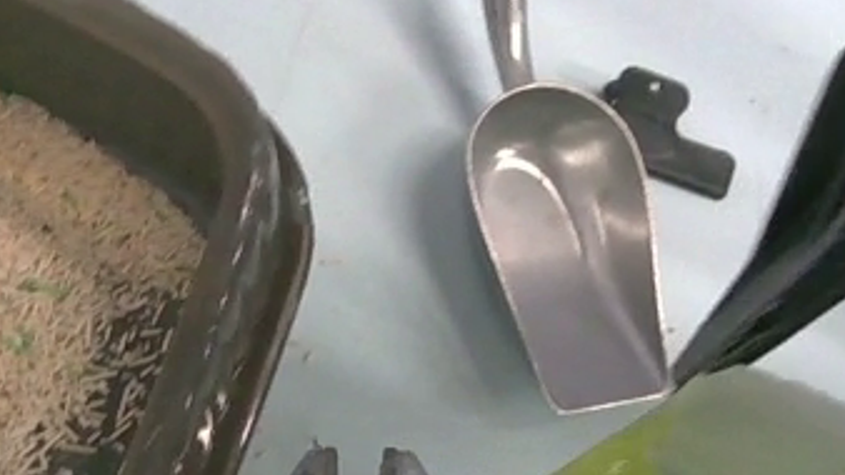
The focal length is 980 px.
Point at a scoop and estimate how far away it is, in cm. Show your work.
Pixel: (553, 163)
Opposite edges: (468, 168), (630, 136)
Span in pixels = sqrt((630 - 468)**2 + (168 - 136)**2) = 165 px
Actual span ~ 7.1 cm
Depth = focal length * actual span / span in pixels = 980 * 7.1 / 165 = 42.2 cm
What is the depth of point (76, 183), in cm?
38.7
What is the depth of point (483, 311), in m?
0.421
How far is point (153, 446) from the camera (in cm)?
27.3
